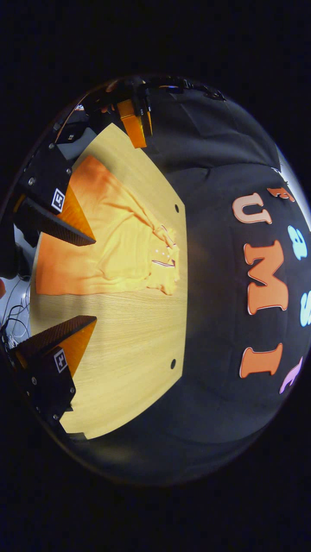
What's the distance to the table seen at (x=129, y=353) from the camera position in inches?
12.4
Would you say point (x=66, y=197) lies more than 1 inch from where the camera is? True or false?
True
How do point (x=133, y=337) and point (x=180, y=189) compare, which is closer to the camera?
point (x=133, y=337)
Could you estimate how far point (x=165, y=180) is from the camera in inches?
24.3
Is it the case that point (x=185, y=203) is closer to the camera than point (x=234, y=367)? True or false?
False
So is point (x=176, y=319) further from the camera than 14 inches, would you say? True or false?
True
